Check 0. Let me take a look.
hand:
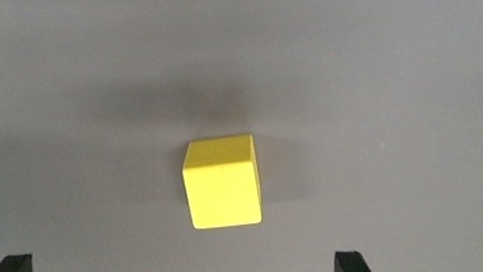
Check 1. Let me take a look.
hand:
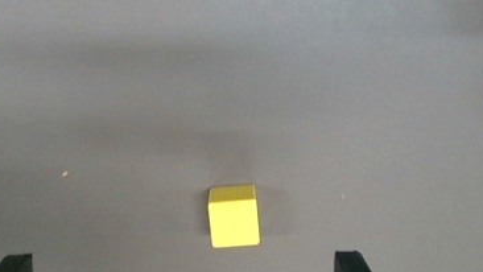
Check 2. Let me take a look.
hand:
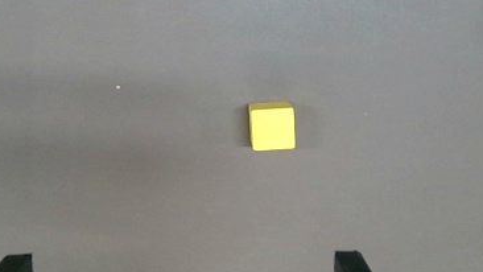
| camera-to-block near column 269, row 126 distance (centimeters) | 60 |
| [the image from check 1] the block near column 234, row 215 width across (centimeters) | 5 |
